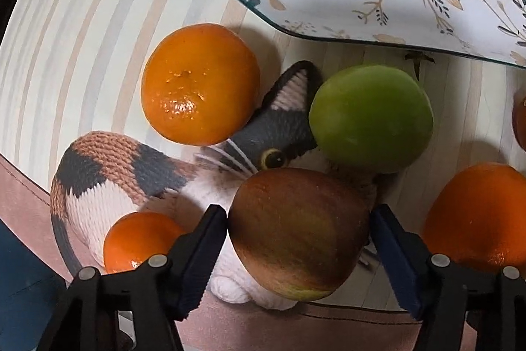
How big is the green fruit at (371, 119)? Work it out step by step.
True size ≈ 4.8 cm
Edge pixels: (360, 168), (384, 65)
Size in pixels = √((384 − 360)² + (168 − 65)²) = 106 px
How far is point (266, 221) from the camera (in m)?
0.10
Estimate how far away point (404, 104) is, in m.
0.10
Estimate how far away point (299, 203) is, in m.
0.10
